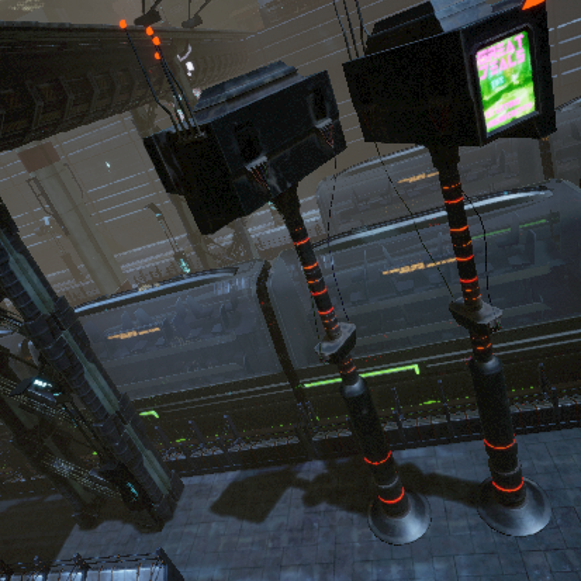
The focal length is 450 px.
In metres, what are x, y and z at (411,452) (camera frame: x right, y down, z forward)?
(3.10, 4.15, 11.72)

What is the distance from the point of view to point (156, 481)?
12.1m

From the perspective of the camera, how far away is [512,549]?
9.00 m

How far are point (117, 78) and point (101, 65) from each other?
2.35ft

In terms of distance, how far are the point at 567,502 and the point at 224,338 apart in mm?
8899

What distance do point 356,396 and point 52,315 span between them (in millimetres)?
6925

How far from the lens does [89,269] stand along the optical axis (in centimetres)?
2607

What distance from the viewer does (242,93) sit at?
5822 millimetres

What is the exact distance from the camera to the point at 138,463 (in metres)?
11.6

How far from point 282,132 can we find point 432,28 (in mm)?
2202

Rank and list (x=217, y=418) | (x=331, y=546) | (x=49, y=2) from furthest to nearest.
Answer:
1. (x=49, y=2)
2. (x=217, y=418)
3. (x=331, y=546)

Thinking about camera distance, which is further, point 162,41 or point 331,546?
point 162,41

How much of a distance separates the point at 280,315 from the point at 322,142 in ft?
20.4

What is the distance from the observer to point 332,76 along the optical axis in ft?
102

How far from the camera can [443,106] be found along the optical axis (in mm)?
5184

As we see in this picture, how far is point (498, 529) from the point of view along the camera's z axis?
30.7ft

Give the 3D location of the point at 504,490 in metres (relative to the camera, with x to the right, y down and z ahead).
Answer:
(4.31, 4.02, 9.23)

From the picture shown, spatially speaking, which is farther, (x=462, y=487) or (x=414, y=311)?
(x=414, y=311)

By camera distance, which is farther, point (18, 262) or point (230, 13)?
point (230, 13)

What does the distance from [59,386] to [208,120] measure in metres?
7.52

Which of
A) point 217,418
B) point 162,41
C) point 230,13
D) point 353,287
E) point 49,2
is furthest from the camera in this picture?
point 49,2

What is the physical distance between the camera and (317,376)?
12.9 meters

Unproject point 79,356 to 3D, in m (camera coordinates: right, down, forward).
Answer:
(-4.99, 1.55, 10.59)
